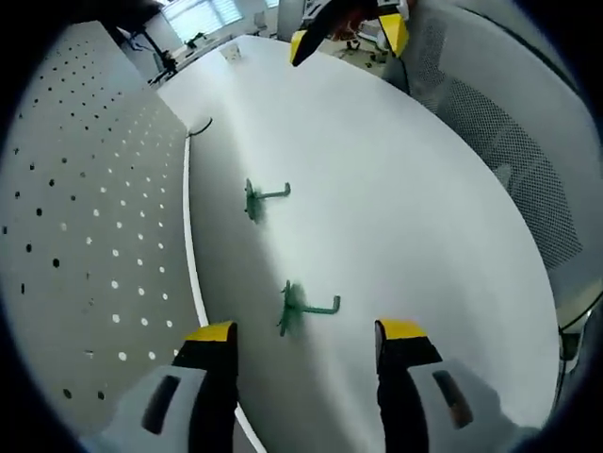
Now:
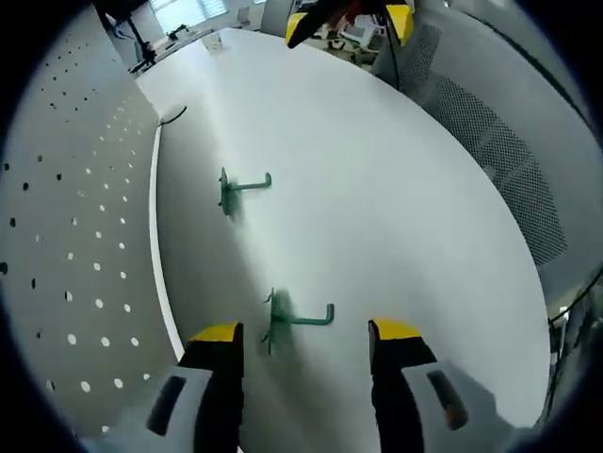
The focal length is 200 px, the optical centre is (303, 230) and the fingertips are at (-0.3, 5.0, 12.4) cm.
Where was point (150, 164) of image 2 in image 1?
[182, 175]
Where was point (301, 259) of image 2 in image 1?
[314, 256]
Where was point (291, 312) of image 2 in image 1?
[303, 301]
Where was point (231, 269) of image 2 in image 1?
[254, 265]
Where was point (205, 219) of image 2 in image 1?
[233, 223]
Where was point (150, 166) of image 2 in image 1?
[182, 177]
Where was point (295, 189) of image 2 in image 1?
[312, 194]
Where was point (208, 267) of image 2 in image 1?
[235, 264]
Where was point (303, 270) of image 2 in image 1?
[316, 266]
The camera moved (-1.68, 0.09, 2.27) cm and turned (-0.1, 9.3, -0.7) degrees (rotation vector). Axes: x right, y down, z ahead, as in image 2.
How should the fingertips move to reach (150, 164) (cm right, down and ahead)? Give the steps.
In image 1: (182, 175)
Lens distortion: too large to triangulate
Depth by eye: about 19.6 cm
Right of the camera: about -20.4 cm
Down from the camera: about -8.7 cm
Offset = (right, down, depth) - fingertips = (-20.4, -8.7, 19.6) - (-0.3, 5.0, 12.4) = (-20.1, -13.7, 7.2) cm
Between the fingers? no
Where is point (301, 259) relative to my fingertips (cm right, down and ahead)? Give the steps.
In image 1: (314, 256)
Lens distortion: small
Corrected for the turn = (314, 256) rotated by (0.1, -9.3, 0.7) degrees = (281, 256)
Disparity in x = 281 - 301 = -20 px
Pixels from centre = 281 - 303 = -22 px
Depth = (focal length * move right - pixels from centre * move ahead) / disparity = (200 * (-1.68) - (-22) * 2.27) / (-20) = (-336 - (-49.94)) / (-20) = -286.06 / (-20) = 14.3 cm
Right of the camera = (x - centre x) * depth / focal length = (301 - 303) * 14.3 / 200 = -0.1 cm
Down from the camera = (y - centre y) * depth / focal length = (259 - 230) * 14.3 / 200 = 2.1 cm
Offset = (right, down, depth) - fingertips = (-0.1, 2.1, 14.3) - (-0.3, 5.0, 12.4) = (0.2, -2.9, 1.9) cm
Between the fingers? no
